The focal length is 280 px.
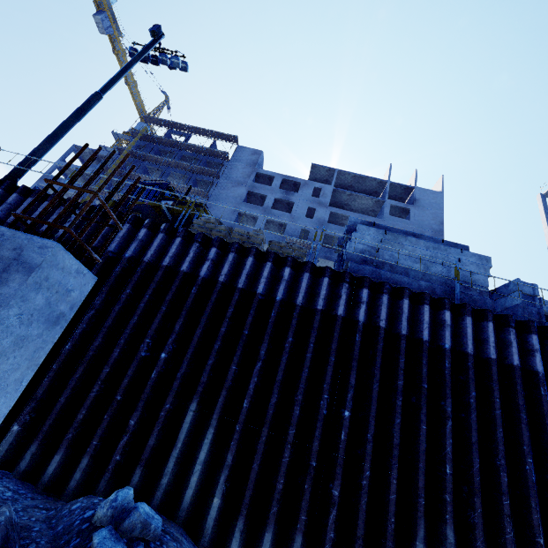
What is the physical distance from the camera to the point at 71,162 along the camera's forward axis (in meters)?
2.64

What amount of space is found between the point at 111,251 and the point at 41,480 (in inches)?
187

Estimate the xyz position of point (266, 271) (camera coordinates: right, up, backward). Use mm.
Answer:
(-196, 74, -7145)

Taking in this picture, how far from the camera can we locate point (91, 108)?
11.4m

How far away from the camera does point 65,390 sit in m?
5.69

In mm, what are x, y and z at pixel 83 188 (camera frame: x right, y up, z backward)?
(-1654, 746, -2450)

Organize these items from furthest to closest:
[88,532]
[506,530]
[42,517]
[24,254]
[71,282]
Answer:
1. [506,530]
2. [42,517]
3. [88,532]
4. [71,282]
5. [24,254]

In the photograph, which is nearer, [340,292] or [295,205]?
[340,292]

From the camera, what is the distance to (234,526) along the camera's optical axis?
4.84 m

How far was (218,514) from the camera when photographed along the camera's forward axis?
4914 mm

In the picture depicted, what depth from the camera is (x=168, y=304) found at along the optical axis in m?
6.63

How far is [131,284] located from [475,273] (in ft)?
30.8

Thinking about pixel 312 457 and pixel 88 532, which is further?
pixel 312 457

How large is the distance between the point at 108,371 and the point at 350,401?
505 centimetres

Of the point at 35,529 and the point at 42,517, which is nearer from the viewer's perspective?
the point at 35,529

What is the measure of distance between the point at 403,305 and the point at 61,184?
6.84 metres

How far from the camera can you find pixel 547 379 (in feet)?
20.7

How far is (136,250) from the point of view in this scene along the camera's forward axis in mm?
7335

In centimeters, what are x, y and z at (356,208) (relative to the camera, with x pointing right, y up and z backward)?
(1272, 1014, -4354)

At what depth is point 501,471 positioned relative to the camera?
17.5 ft

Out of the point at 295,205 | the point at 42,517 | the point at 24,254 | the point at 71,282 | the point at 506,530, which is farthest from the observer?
the point at 295,205

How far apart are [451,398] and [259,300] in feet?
15.0

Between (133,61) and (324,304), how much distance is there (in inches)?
566
